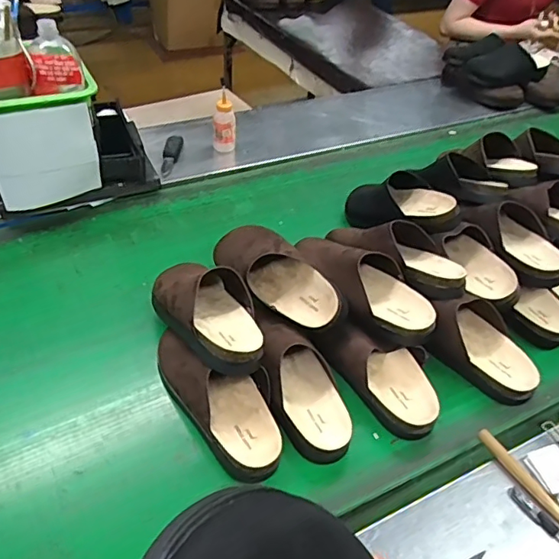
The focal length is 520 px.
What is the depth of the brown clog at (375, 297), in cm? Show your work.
Edge pixels: (319, 237), (413, 346)
Actual size ≈ 23.1 cm
Apparent size = √((413 − 319)² + (346 − 237)²) = 144 px
Depth = focal length × actual size ÷ apparent size = 520 × 23.1 ÷ 144 = 83.4 cm
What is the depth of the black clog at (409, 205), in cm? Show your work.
Edge pixels: (345, 201), (459, 209)
Actual size ≈ 21.7 cm
Apparent size = √((459 − 345)² + (209 − 201)²) = 114 px
Depth = focal length × actual size ÷ apparent size = 520 × 21.7 ÷ 114 = 99.0 cm
